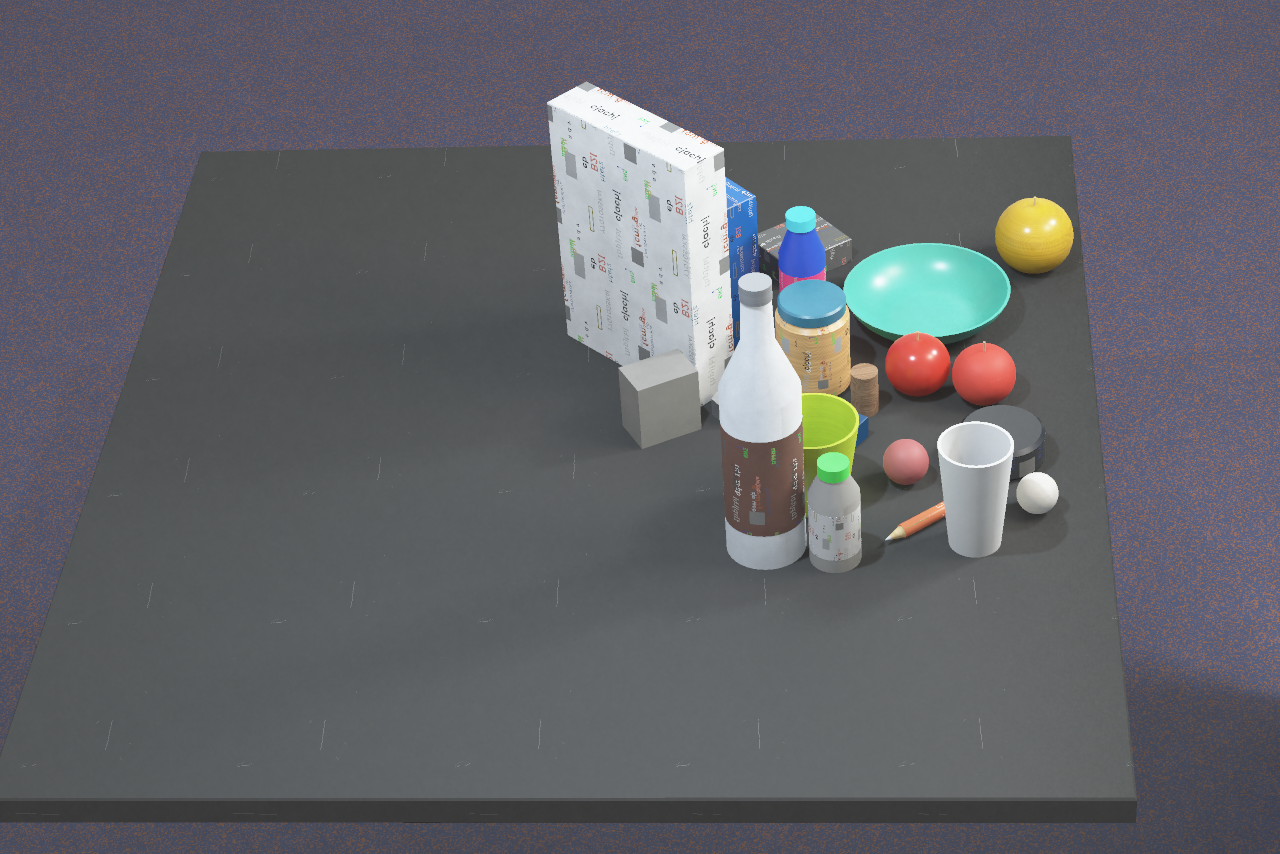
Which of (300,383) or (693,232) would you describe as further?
(300,383)

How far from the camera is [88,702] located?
9.049 ft

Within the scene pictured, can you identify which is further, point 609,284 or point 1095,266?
point 1095,266

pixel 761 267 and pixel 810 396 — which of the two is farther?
pixel 761 267

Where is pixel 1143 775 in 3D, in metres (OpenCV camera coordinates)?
(0.640, 0.443, 3.859)

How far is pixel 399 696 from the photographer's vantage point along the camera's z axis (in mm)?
2740

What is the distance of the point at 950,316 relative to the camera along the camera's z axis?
10.363ft

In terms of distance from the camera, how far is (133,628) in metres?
2.84

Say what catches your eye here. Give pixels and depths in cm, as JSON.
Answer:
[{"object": "bowl", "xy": [927, 291], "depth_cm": 319.7}, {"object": "ball", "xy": [905, 461], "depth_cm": 291.4}]

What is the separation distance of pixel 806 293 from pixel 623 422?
0.735 ft

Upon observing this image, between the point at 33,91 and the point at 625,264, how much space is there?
2650 mm

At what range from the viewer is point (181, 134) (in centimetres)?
527.3

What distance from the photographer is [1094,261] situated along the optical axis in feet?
15.73

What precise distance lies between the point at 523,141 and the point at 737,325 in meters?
2.11

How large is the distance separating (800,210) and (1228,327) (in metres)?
1.73

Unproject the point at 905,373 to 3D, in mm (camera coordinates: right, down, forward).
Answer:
(264, -53, 3022)

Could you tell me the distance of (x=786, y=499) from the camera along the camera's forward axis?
2809mm

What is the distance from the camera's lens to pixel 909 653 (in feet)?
9.01
